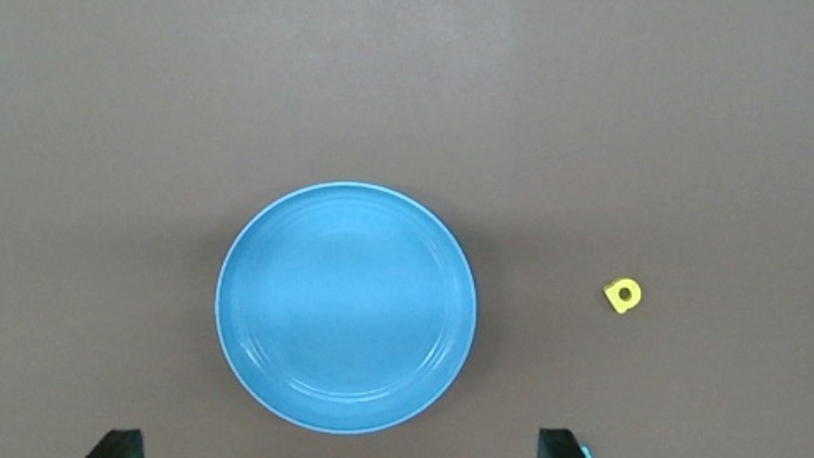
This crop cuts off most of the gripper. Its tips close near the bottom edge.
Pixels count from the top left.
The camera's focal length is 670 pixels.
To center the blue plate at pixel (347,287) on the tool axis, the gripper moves 2.0 cm left and 4.4 cm down.
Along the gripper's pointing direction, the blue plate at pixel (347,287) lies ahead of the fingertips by 35.9 cm.
